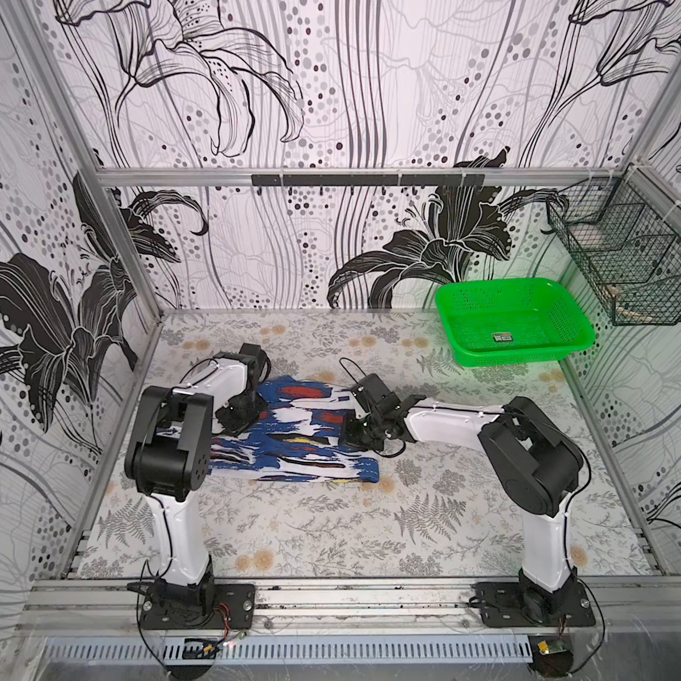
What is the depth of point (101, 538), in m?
0.840
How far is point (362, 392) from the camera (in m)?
0.798
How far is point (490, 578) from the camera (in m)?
0.779
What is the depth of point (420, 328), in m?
1.202
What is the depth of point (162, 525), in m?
0.579
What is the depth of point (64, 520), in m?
0.879
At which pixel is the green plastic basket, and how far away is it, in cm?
(483, 326), 118.5 cm
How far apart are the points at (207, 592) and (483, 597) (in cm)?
48.5
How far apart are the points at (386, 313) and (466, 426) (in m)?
0.694
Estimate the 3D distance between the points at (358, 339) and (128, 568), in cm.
74.7
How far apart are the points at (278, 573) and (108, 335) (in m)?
0.686
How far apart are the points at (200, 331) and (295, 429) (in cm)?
44.7
